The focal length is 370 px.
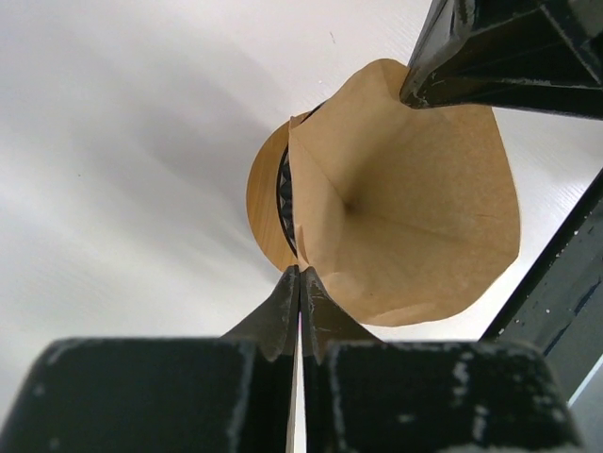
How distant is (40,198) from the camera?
1.006ft

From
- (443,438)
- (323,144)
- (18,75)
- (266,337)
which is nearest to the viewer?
(443,438)

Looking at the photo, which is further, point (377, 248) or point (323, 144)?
point (377, 248)

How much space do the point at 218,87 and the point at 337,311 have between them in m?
0.284

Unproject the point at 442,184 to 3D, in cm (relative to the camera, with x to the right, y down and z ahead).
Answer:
(7.0, -2.3, 18.6)

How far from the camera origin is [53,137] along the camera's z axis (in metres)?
0.304

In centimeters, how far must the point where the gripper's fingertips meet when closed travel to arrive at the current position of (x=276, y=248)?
9.4

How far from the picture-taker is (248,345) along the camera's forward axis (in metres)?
0.038

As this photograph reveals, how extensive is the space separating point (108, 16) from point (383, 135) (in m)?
0.270

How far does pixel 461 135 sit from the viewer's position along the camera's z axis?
17.3cm

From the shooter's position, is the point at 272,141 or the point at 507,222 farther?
the point at 272,141

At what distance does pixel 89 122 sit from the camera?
30.8cm

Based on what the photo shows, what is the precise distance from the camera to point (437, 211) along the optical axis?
0.626 ft

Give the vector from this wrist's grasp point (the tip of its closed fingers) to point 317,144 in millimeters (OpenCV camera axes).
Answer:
(7, -55, 12)

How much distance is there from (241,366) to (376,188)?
18.6 cm

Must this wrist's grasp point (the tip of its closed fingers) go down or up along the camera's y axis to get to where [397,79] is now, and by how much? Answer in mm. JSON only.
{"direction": "up", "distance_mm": 81}

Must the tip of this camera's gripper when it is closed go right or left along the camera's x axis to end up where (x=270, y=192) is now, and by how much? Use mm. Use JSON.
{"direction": "left", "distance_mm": 20}

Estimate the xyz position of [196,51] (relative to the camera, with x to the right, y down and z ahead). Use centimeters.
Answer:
(-9.4, -15.5, 31.8)

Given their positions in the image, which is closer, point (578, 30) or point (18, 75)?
point (578, 30)

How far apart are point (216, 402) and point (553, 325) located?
47.2 centimetres

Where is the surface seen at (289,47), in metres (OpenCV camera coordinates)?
(-0.014, -0.164, 0.331)

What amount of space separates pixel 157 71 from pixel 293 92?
118 mm

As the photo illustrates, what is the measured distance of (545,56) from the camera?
0.106m

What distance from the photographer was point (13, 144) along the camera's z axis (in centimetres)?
30.0

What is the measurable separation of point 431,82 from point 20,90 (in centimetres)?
32.8

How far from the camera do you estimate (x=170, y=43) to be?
31.4cm

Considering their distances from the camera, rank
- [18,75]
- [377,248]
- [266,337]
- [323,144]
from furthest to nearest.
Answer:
[18,75], [377,248], [323,144], [266,337]
